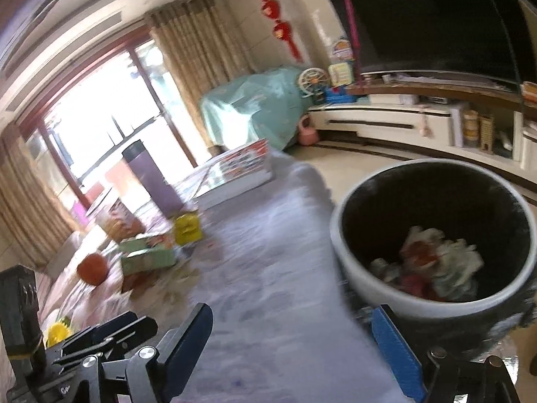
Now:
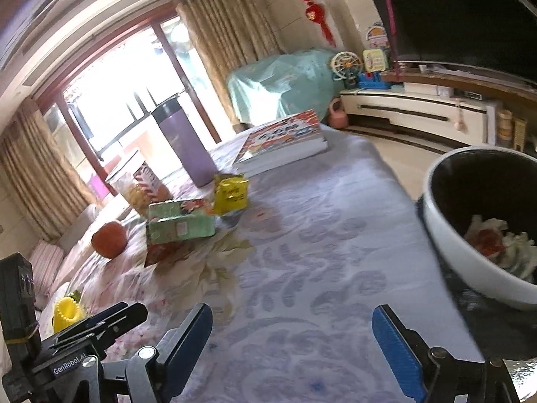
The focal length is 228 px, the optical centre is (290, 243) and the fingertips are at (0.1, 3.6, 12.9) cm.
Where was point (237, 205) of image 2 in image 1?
[192, 237]
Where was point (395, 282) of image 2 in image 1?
[299, 300]
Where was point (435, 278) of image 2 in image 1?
[331, 296]
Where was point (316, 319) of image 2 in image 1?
[240, 331]
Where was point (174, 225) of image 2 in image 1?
[141, 259]
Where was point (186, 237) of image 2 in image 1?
[152, 267]
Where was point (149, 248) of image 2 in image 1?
[124, 277]
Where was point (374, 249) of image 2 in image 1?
[286, 273]
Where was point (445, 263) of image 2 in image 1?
[348, 283]
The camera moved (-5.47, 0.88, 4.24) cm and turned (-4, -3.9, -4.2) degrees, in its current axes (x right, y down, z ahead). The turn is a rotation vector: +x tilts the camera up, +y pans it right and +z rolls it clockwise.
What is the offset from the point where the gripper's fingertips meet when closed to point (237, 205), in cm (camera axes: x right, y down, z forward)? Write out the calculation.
Same point in image 1: (192, 237)
Lens distortion: too large to triangulate
Estimated depth ~ 29.6 cm
Right of the camera ~ -7.1 cm
Down from the camera ~ -5.1 cm
From the fingertips = (right, down, depth) - fingertips = (-7.1, -5.1, 29.6) - (0.1, 3.6, 12.9) = (-7.2, -8.7, 16.7) cm
Is that point where the fingertips would close? no
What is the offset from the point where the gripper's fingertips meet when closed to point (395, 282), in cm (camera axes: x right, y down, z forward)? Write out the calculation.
Same point in image 1: (299, 300)
Lens distortion: too large to triangulate
Estimated depth ~ 14.3 cm
Right of the camera ~ 7.2 cm
Down from the camera ~ 2.6 cm
From the fingertips = (right, down, depth) - fingertips = (7.2, 2.6, 14.3) - (0.1, 3.6, 12.9) = (7.1, -1.0, 1.4) cm
Is that point where the fingertips would close? no
